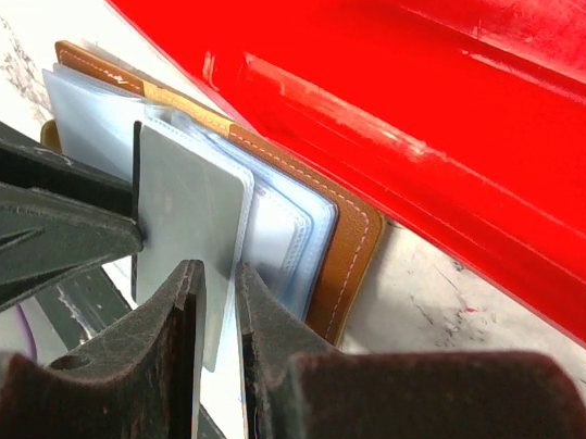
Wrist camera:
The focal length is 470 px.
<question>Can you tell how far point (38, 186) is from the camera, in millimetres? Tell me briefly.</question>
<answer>Approximately 171 mm.</answer>
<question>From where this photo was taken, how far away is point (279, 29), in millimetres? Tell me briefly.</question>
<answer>Roughly 80 mm.</answer>
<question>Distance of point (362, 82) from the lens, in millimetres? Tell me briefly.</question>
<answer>Estimated at 70 mm.</answer>
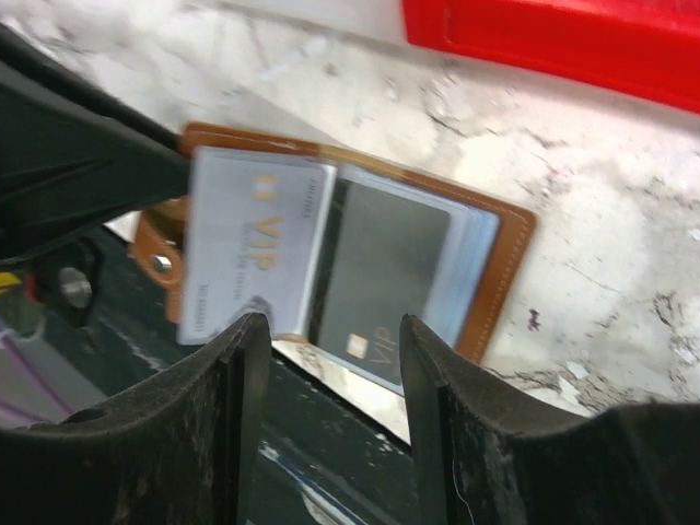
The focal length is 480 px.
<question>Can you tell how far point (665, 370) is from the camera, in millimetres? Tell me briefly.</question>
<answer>Approximately 178 mm.</answer>
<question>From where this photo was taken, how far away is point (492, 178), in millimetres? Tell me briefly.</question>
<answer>Roughly 189 mm.</answer>
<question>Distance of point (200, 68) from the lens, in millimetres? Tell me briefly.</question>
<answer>Estimated at 242 mm.</answer>
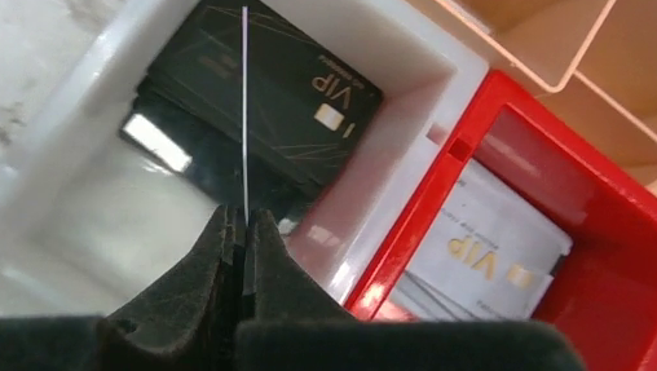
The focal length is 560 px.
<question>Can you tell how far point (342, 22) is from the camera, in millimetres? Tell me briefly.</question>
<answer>Approximately 226 mm.</answer>
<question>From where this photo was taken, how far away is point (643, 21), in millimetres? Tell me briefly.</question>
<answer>Roughly 237 mm.</answer>
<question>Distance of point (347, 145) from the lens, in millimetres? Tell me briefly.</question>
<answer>Estimated at 257 mm.</answer>
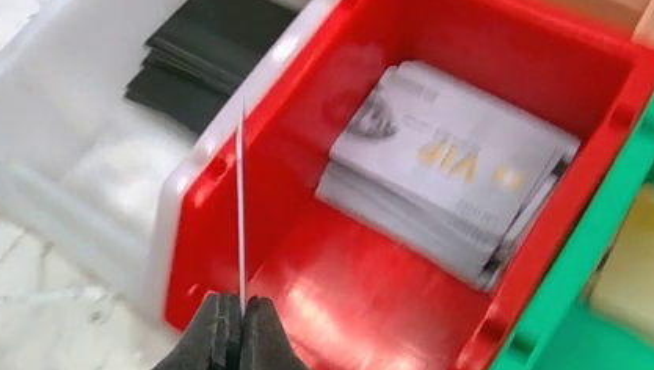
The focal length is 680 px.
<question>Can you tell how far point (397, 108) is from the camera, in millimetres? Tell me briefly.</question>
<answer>Approximately 320 mm.</answer>
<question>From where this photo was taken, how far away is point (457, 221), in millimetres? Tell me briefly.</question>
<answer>Roughly 295 mm.</answer>
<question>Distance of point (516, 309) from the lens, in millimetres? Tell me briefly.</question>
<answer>Estimated at 215 mm.</answer>
